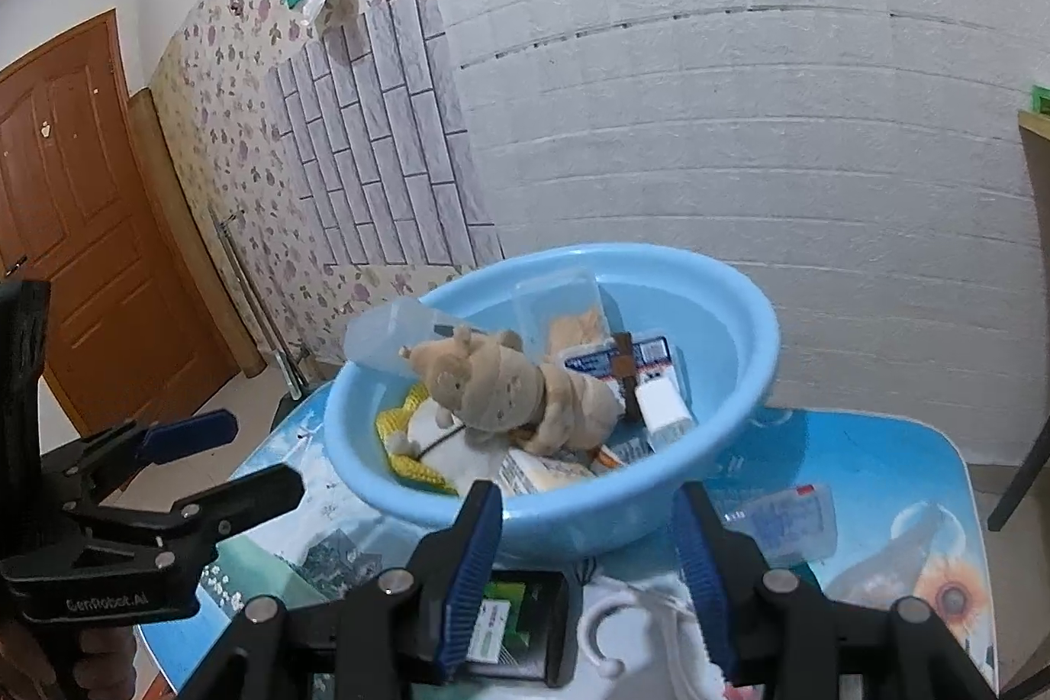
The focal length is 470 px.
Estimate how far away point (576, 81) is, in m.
0.617
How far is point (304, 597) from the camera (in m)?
0.233
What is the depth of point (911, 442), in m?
0.252
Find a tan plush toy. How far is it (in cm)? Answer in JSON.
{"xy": [476, 375], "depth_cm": 21.3}
